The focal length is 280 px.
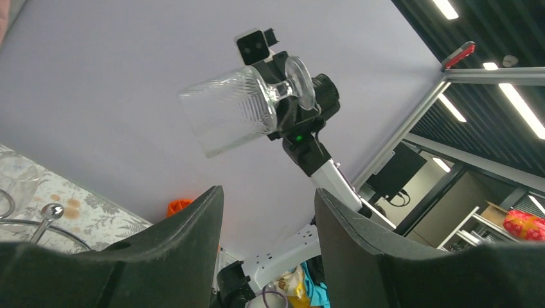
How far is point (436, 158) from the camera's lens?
5.358 meters

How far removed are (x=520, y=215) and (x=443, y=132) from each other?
6.138ft

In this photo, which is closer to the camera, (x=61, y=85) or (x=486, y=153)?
(x=61, y=85)

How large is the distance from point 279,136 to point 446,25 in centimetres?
298.7

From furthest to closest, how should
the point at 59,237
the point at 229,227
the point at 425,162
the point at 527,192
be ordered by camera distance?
the point at 527,192, the point at 425,162, the point at 229,227, the point at 59,237

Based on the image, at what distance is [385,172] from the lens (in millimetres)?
1082

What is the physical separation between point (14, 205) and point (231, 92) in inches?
23.51

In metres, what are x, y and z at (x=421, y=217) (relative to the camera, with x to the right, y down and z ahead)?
(2.676, 1.103, 4.957)

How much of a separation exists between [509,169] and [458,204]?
897mm

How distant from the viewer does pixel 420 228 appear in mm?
4868

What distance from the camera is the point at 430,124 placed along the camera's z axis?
5107mm

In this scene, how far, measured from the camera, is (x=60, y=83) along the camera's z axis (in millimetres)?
728

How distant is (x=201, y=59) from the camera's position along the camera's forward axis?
77.5cm

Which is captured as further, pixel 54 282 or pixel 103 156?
pixel 103 156

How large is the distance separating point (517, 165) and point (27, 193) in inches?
216.80

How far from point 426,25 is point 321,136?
2744mm

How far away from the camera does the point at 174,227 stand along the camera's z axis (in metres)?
0.089

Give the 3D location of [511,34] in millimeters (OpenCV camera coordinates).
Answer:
(1928, -989, 2214)

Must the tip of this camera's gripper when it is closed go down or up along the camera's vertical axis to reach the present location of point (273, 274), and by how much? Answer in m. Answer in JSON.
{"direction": "down", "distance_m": 0.247}

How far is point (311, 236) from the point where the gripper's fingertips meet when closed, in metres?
0.523

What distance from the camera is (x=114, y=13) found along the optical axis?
707 mm

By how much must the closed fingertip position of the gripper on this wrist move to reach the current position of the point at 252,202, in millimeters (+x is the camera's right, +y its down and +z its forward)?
(-70, 133, 773)

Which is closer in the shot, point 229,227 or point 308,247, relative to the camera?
point 308,247

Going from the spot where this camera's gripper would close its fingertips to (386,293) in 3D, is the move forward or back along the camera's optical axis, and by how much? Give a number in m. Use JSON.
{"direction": "back", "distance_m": 0.092}

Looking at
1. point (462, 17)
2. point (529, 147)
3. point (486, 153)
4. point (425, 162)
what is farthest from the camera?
point (486, 153)

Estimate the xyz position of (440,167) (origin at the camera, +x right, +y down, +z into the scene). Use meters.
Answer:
(3.207, 0.209, 5.272)

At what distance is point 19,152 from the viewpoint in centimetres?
70.0
